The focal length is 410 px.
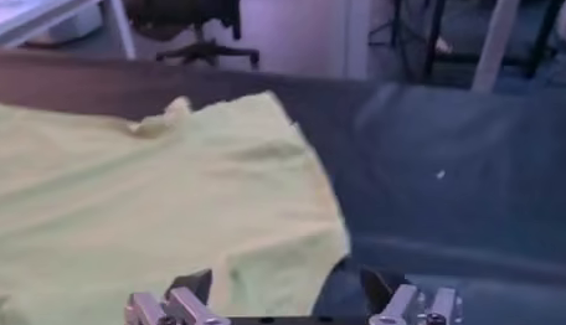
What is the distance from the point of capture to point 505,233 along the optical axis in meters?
0.363

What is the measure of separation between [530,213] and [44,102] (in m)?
0.621

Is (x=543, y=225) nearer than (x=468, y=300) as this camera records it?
No

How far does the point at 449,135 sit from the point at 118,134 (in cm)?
39.8

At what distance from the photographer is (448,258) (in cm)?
34.5

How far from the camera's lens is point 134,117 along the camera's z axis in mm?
539

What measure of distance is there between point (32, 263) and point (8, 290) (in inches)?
1.18

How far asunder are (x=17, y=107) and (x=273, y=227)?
44.8 cm

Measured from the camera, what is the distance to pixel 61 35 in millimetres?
2711

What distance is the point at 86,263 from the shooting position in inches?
13.77

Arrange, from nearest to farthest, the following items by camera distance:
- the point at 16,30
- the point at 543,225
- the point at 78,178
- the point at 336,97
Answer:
the point at 543,225 → the point at 78,178 → the point at 336,97 → the point at 16,30

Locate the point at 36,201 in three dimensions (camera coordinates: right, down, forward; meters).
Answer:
(-0.257, 0.041, 0.413)

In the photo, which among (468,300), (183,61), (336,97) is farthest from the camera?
(183,61)

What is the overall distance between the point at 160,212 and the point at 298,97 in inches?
9.93

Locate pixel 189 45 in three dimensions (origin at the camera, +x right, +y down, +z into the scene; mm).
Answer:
(-543, -674, 2376)

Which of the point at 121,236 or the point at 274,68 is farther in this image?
the point at 274,68

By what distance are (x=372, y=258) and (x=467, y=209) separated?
11.1cm

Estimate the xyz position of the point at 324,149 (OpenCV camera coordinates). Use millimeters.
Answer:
(46, -14, 466)

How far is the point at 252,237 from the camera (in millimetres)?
365

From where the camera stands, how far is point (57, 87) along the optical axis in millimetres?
615

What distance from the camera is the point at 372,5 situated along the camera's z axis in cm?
313.3

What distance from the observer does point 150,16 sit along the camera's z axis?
6.388ft
